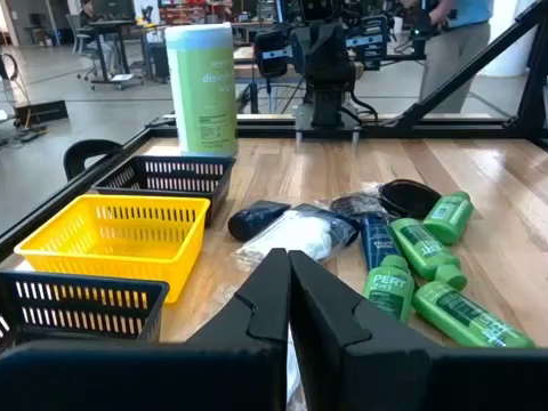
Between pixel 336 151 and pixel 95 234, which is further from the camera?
pixel 336 151

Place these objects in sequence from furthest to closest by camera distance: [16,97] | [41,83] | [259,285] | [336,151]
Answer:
[41,83] → [16,97] → [336,151] → [259,285]

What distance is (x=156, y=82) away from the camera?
5.612 metres

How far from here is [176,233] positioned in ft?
1.320

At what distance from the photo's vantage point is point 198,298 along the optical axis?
336 mm

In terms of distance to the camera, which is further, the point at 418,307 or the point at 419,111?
the point at 419,111

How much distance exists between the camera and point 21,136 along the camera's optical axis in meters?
3.545

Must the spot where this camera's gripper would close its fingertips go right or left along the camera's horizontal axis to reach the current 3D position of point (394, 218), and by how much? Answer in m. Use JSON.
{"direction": "right", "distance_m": 0.136}

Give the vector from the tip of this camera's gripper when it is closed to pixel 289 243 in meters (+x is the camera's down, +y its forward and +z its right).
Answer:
(0.018, 0.264, 0.011)

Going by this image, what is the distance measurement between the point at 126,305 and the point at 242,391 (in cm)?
27.9

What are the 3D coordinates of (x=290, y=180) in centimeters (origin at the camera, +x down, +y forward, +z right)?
(-3.7, 56.2, 2.4)

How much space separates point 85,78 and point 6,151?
2.563 m

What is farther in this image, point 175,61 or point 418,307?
point 175,61

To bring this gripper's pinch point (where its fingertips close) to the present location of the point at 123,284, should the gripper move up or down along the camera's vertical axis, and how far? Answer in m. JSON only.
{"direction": "down", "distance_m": 0.041}

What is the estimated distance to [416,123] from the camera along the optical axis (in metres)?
0.713

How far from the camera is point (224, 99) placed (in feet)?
1.985

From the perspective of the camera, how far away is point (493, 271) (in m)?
0.365

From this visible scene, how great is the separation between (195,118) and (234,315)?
575mm

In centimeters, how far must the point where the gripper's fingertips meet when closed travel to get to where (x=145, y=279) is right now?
22.8

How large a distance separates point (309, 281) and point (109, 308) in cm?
25.5

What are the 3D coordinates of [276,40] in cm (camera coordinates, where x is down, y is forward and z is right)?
(-24.4, 54.9, 0.3)

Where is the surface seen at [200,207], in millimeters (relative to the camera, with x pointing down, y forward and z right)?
(2, 388, -78)

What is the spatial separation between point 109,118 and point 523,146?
13.990 ft

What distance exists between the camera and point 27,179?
271.1cm

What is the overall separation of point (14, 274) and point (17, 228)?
170 millimetres

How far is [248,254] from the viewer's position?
0.385 m

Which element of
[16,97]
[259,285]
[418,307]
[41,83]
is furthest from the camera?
[41,83]
